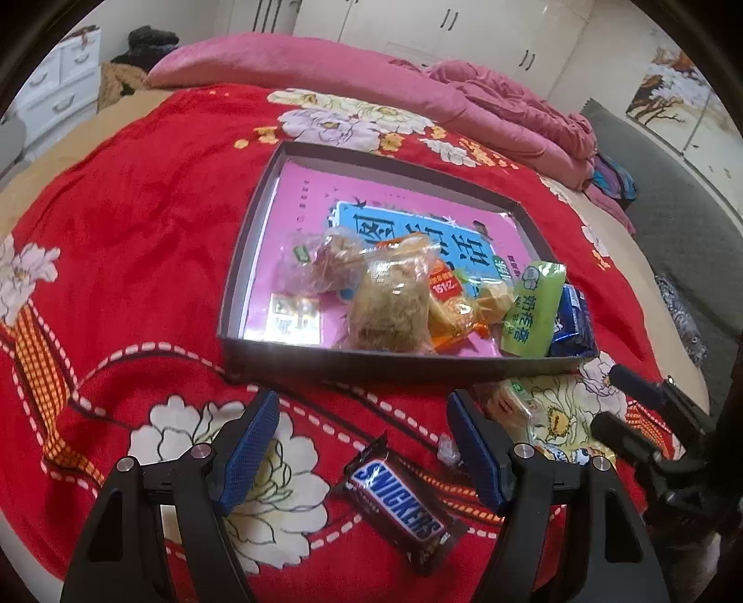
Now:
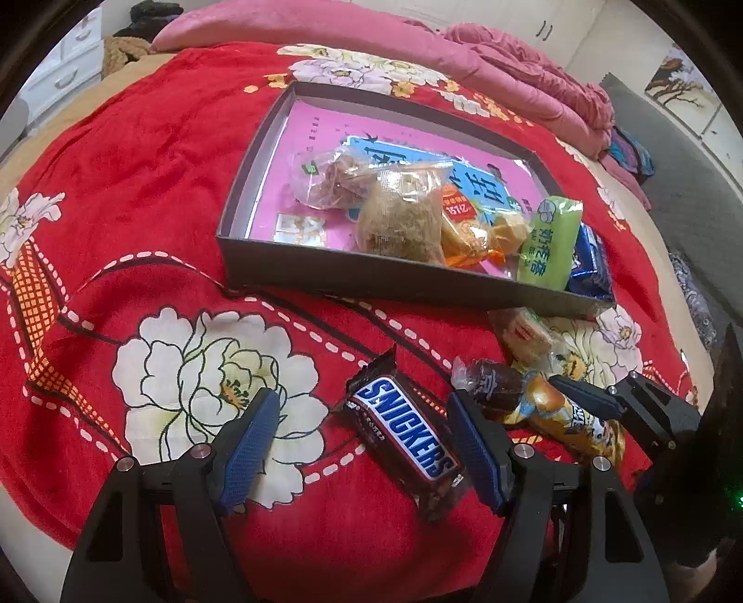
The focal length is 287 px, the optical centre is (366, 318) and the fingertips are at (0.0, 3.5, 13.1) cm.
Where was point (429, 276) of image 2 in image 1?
[417, 363]
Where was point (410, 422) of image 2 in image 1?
[401, 497]
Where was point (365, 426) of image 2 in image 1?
[361, 502]
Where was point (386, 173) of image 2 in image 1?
[376, 263]
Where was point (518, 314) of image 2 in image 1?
[501, 387]
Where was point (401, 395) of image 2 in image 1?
[393, 474]
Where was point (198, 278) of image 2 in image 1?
[201, 370]
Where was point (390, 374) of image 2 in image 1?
[382, 457]
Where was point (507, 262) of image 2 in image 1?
[492, 331]
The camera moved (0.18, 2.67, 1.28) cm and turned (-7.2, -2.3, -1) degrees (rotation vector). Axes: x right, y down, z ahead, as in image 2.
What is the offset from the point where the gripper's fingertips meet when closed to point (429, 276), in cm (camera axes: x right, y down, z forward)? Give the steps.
Same point in image 1: (417, 363)
Lens distortion: small
Without the rotation = (417, 363) rotated by (7.2, 2.3, 1) degrees = (428, 328)
Shift in y = 328 − 276 = 52 px
Pixels from centre = 328 − 318 = 10 px
Depth = (focal length × move down − pixels from centre × move ahead) / shift = (287 × 2.67 − 10 × 1.28) / 52 = (766.29 − 12.8) / 52 = 753.49 / 52 = 14.5 cm
Right of the camera = (x − centre x) × depth / focal length = (429 − 366) × 14.5 / 287 = 3.2 cm
Down from the camera = (y − centre y) × depth / focal length = (276 − 318) × 14.5 / 287 = -2.1 cm
Offset = (right, down, depth) − fingertips = (3.2, -2.1, 14.5) − (0.0, 3.5, 13.1) = (3.2, -5.6, 1.4) cm
Between the fingers? no
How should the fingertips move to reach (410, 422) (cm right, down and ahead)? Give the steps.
Same point in image 1: (401, 497)
Lens distortion: too large to triangulate
Depth by eye ≈ 11.3 cm
Right of the camera ≈ 1.9 cm
Down from the camera ≈ 4.4 cm
Offset = (right, down, depth) − fingertips = (1.9, 4.4, 11.3) − (0.0, 3.5, 13.1) = (1.9, 0.9, -1.8) cm
Between the fingers? yes
